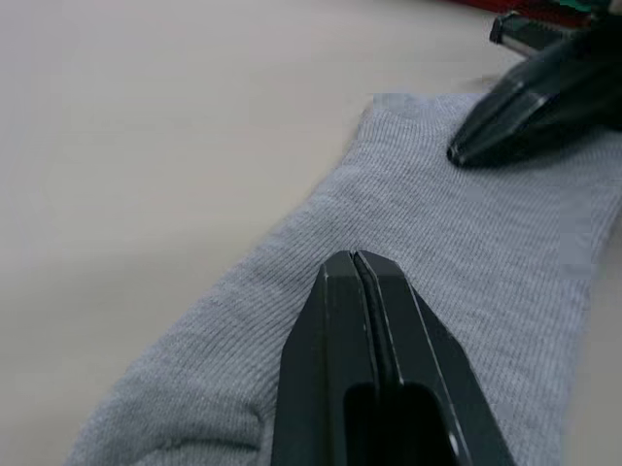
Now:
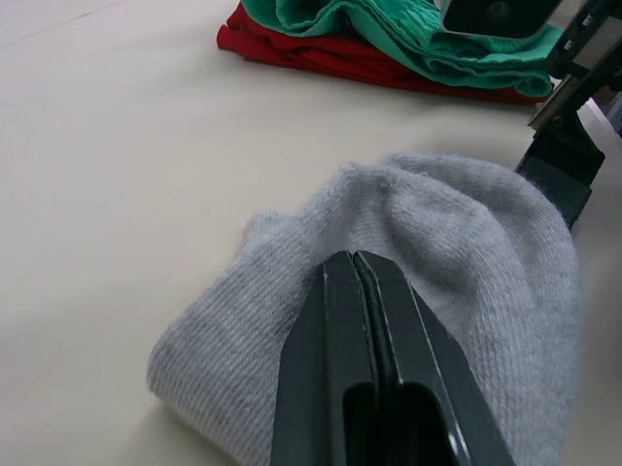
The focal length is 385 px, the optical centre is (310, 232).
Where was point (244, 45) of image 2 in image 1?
out of view
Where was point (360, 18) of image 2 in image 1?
out of view
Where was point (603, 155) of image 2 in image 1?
out of view
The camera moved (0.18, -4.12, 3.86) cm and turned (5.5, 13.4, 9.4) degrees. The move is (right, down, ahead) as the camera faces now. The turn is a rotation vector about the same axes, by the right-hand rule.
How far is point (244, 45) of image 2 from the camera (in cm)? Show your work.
In image 1: out of view, so can't triangulate
Depth by eye ~ 27.0 cm
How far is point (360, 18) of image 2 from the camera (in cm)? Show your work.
In image 1: out of view, so can't triangulate
Depth by eye ~ 23.5 cm
